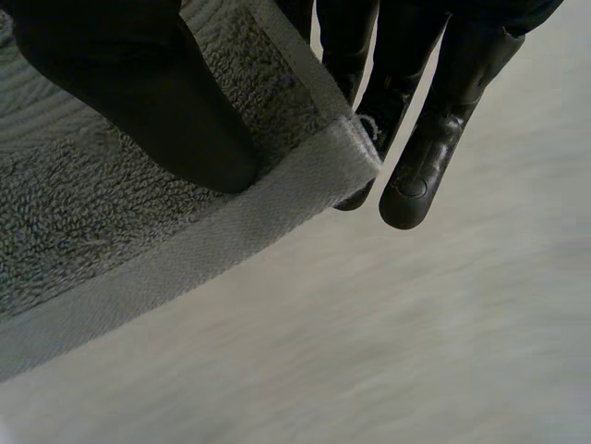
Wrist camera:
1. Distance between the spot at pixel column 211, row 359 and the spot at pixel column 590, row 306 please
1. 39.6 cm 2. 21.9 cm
1
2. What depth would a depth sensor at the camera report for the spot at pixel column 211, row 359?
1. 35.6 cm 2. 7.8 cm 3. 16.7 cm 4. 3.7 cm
1
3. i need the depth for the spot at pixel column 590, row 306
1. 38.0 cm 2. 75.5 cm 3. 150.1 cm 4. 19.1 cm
1
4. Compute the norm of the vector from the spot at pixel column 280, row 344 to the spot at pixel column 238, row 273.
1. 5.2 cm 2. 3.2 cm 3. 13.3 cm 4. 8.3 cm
4
